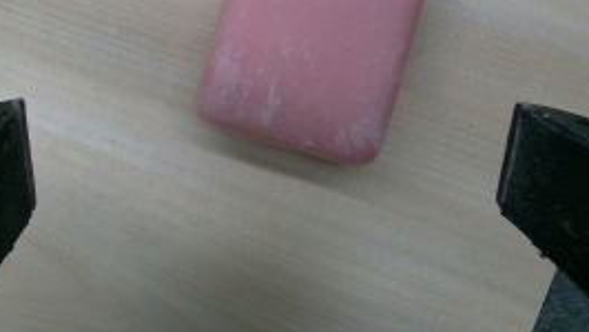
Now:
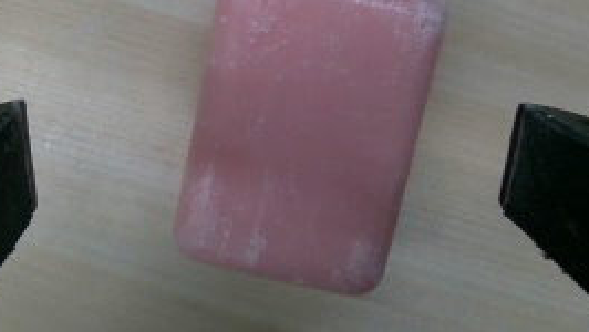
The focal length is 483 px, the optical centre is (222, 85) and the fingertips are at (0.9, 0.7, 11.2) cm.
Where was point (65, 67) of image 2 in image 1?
out of view
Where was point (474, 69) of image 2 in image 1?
out of view
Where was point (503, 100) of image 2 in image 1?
[492, 20]
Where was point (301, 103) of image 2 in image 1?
out of view
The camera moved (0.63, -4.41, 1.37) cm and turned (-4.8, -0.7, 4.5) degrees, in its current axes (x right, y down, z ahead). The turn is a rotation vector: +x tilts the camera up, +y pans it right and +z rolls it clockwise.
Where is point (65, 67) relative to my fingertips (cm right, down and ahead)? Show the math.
In image 1: out of view, so can't triangulate
Depth by eye ~ 14.6 cm
Right of the camera = (x - centre x) * depth / focal length = (65 - 222) * 14.6 / 483 = -4.7 cm
Down from the camera = (y - centre y) * depth / focal length = (67 - 85) * 14.6 / 483 = -0.5 cm
Offset = (right, down, depth) - fingertips = (-4.7, -0.5, 14.6) - (0.9, 0.7, 11.2) = (-5.6, -1.2, 3.4) cm
If I closed now, would that point be between the fingertips? no
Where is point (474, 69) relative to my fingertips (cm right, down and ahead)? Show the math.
In image 1: out of view, so can't triangulate
Depth by eye ~ 13.3 cm
Right of the camera = (x - centre x) * depth / focal length = (474 - 222) * 13.3 / 483 = 6.9 cm
Down from the camera = (y - centre y) * depth / focal length = (69 - 85) * 13.3 / 483 = -0.4 cm
Offset = (right, down, depth) - fingertips = (6.9, -0.4, 13.3) - (0.9, 0.7, 11.2) = (6.0, -1.1, 2.1) cm
If I closed now, would that point be between the fingertips? no
